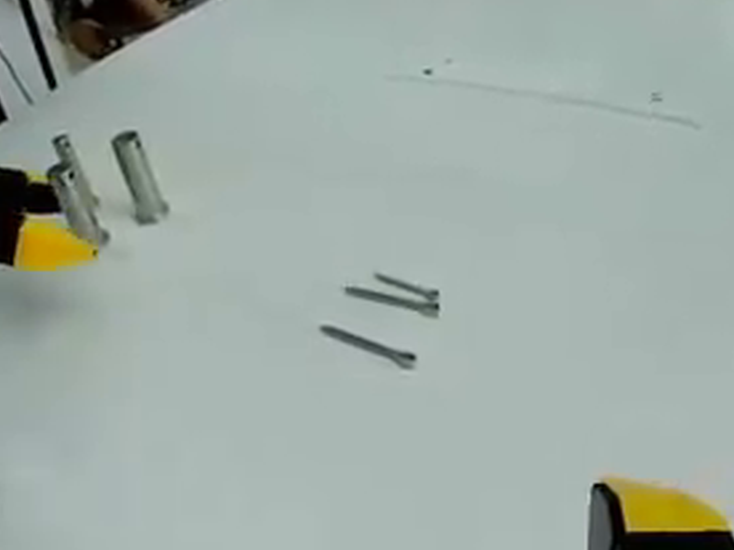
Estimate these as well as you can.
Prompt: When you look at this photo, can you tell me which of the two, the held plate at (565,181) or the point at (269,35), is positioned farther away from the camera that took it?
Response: I can't tell, because I don't see any held plate.

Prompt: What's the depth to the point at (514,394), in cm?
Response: Approximately 24.9 cm.

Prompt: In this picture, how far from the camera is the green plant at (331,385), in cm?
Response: The camera can't see the green plant from here.

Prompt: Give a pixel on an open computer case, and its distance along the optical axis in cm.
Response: I can't find the open computer case in this picture.

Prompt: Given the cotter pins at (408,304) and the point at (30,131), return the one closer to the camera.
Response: I'd say the cotter pins at (408,304).

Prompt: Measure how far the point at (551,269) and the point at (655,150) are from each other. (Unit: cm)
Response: I get 17.3 cm.

